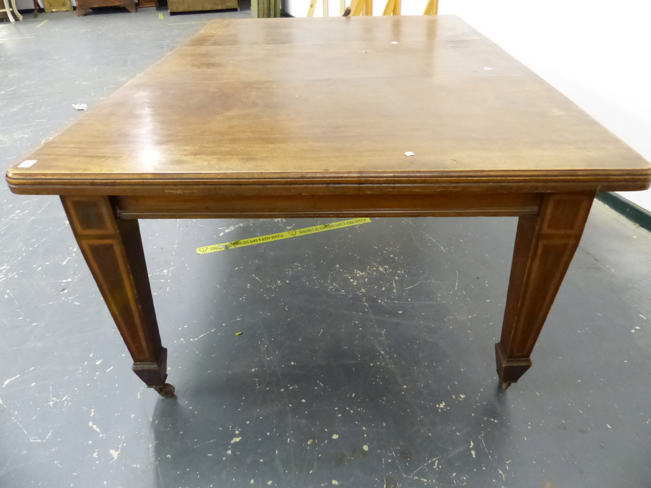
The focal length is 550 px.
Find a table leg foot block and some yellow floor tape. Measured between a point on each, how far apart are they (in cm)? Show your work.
Table leg foot block: pixel (509, 368), depth: about 128.1 cm
Yellow floor tape: pixel (281, 236), depth: about 196.8 cm
Offset in the image plane: about 66.5 cm
Depth offset = 196.8 - 128.1 = 68.7 cm
Total distance = sqrt(offset in the image plane^2 + depth offset^2) = sqrt(66.5^2 + 68.7^2) = 95.6 cm
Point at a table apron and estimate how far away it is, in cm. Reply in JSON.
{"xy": [325, 205], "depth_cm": 106.3}
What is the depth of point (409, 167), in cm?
98.5
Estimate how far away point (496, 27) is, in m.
2.369
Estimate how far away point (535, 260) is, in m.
1.099
